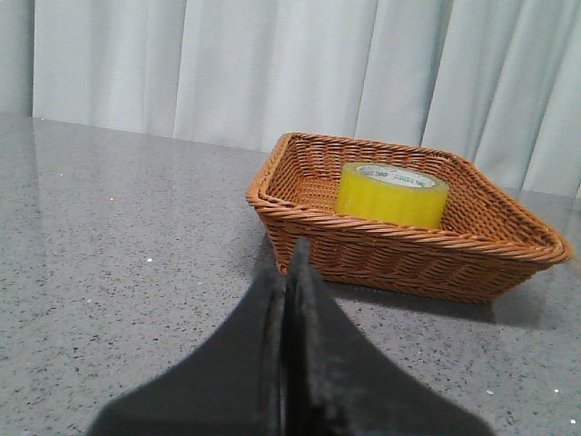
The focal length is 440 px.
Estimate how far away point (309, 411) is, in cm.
6.5
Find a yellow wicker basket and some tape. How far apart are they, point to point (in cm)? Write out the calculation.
Yellow wicker basket: at (491, 244), depth ≈ 30.3 cm
Tape: at (376, 191), depth ≈ 42.6 cm
Offset across the image ≈ 6.6 cm
Depth offset = 42.6 - 30.3 = 12.3 cm
Straight-line distance = sqrt(offset across the image^2 + depth offset^2) = sqrt(6.6^2 + 12.3^2) = 14.0 cm
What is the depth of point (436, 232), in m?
0.310
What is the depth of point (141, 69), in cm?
76.4
